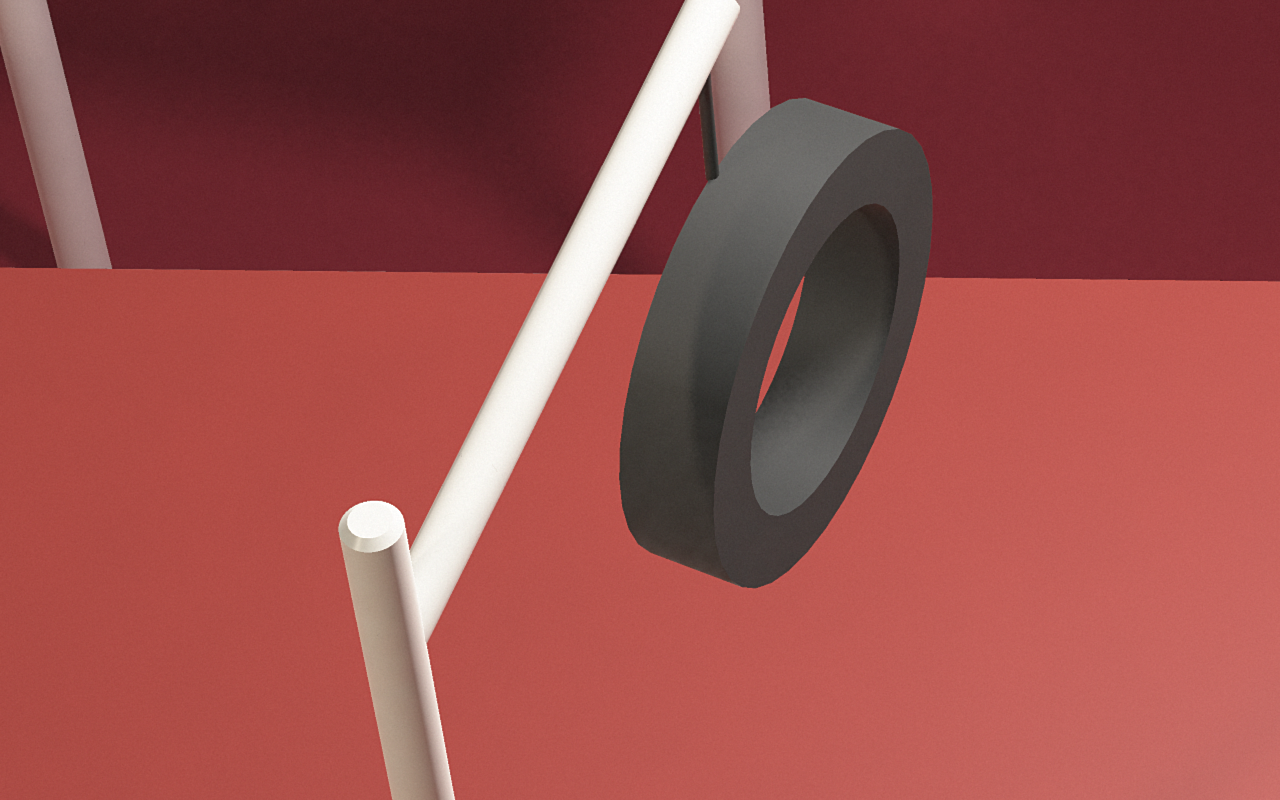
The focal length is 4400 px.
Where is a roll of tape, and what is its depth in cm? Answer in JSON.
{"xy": [736, 329], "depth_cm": 96.4}
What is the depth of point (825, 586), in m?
1.265
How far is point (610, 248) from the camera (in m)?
0.926
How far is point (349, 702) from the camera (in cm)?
125.0
